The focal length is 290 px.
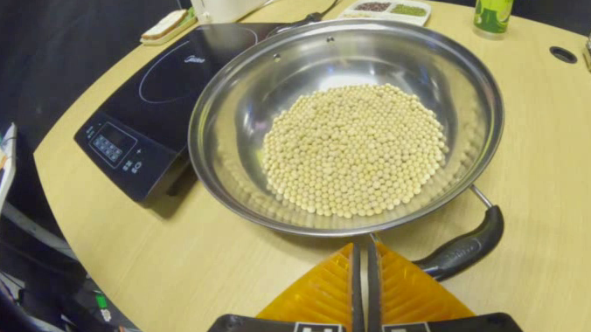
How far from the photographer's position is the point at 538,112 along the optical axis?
23.2cm

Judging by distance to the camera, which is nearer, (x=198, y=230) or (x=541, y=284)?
(x=541, y=284)

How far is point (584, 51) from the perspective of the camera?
0.808 ft

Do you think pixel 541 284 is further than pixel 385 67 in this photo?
No

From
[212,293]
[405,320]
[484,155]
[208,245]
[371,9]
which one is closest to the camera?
[405,320]

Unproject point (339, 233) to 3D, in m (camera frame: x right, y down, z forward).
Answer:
(0.023, 0.043, 0.149)

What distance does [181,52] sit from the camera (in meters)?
0.41

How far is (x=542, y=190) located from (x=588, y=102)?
8.18 inches

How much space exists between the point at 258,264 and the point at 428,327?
183 mm

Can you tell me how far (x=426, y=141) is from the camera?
238mm

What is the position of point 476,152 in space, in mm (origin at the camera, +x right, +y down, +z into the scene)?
(137, -9, 181)

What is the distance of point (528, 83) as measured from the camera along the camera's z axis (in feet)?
0.86

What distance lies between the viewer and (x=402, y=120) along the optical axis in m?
0.26

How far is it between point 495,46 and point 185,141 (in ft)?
1.55

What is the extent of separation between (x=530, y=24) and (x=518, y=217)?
19.50 inches

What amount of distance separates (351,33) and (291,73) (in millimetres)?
88

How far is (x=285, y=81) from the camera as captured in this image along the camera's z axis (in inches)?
12.08

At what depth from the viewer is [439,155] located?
225 mm

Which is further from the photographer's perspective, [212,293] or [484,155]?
[212,293]

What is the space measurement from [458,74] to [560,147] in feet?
0.51

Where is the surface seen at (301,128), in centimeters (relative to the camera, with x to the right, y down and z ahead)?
(0.5, -4.3, 28.6)

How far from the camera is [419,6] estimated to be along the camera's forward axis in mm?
424

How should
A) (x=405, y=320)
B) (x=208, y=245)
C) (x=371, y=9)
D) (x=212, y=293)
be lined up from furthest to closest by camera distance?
(x=371, y=9), (x=208, y=245), (x=212, y=293), (x=405, y=320)
